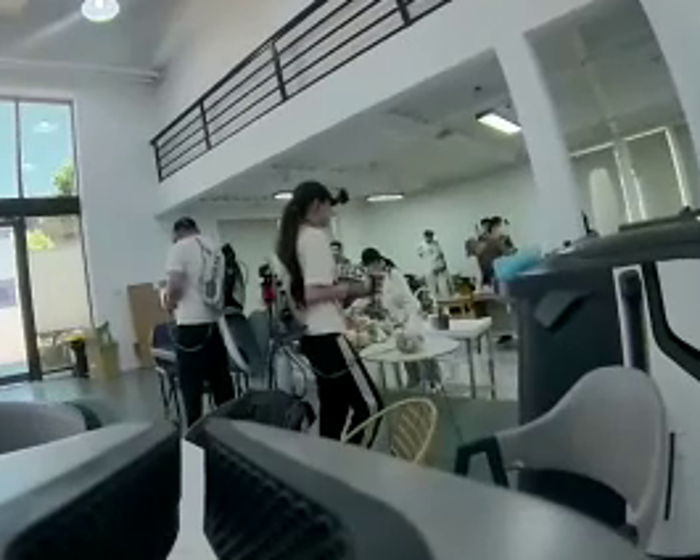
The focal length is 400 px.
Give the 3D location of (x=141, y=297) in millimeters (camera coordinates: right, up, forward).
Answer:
(-2951, -308, 5218)

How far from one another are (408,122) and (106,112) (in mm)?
4484

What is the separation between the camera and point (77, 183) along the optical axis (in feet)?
15.336

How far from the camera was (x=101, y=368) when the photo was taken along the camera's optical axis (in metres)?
4.411

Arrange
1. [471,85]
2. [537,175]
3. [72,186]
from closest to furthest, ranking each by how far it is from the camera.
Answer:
[537,175], [471,85], [72,186]

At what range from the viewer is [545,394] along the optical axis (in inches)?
46.48

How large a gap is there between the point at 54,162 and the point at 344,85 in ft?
14.091

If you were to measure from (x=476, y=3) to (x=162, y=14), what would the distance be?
4652mm

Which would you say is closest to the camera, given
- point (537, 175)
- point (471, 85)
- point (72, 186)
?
point (537, 175)

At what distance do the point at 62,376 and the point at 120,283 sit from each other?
158.3 centimetres

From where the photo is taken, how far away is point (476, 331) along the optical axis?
3.384 meters

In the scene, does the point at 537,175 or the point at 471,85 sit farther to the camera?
the point at 471,85

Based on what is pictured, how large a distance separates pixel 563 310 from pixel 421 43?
2.683 metres

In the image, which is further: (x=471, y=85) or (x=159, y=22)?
(x=159, y=22)

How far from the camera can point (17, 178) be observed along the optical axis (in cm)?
405.1

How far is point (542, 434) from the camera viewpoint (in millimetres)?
1079

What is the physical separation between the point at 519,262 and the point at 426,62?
2.305m

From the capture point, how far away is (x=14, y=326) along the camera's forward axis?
4.009 m

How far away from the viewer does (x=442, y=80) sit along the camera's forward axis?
3.122m

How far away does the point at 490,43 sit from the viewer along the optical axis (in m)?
2.678

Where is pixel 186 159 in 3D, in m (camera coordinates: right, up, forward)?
(-2.306, 1.758, 5.271)

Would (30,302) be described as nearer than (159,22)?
Yes

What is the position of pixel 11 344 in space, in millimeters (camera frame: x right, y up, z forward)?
(-4296, -1019, 3968)
